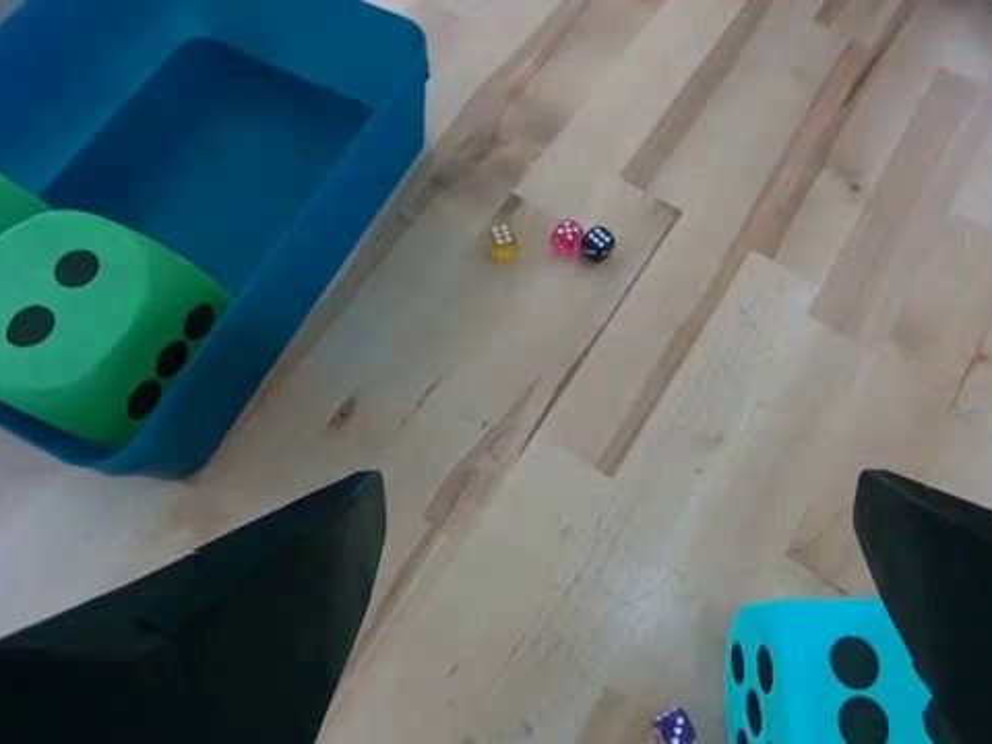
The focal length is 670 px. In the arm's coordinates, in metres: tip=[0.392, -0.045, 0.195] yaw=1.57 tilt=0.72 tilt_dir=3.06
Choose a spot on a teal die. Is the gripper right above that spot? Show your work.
Teal die: pixel (827, 689)
Going straight down, the gripper lands at: (555, 587)
Gap right in the picture ≈ 0.087 m
Gap up in the picture ≈ -0.039 m
Picture right, in the arm's axes = (cos(yaw), sin(yaw)) = (cos(1.57), sin(1.57)) = (0.001, 1.000)
Picture up, in the arm's axes = (-sin(yaw), cos(yaw)) = (-1.000, 0.001)
Move = gap right × picture right + gap up × picture up = 0.087 × (0.001, 1.000) + (-0.039) × (-1.000, 0.001) = (0.039, 0.087) m
Target = tip + move = (0.392, -0.045) + (0.039, 0.087) = (0.431, 0.042) m
Length of the move = √(0.039² + 0.087²) = 0.095 m
Lined up (within 0.02 m)? 0.095 ≥ 0.02, so no
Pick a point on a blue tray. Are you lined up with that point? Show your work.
Blue tray: pixel (211, 120)
Going straight down, the gripper lands at: (555, 587)
Gap right in the picture ≈ -0.201 m
Gap up in the picture ≈ 0.256 m
Picture right, in the arm's axes = (cos(yaw), sin(yaw)) = (cos(1.57), sin(1.57)) = (0.001, 1.000)
Picture up, in the arm's axes = (-sin(yaw), cos(yaw)) = (-1.000, 0.001)
Move = gap right × picture right + gap up × picture up = -0.201 × (0.001, 1.000) + 0.256 × (-1.000, 0.001) = (-0.256, -0.201) m
Target = tip + move = (0.392, -0.045) + (-0.256, -0.201) = (0.136, -0.246) m
Length of the move = √((-0.256)² + (-0.201)²) = 0.325 m
Lined up (within 0.02 m)? 0.325 ≥ 0.02, so no
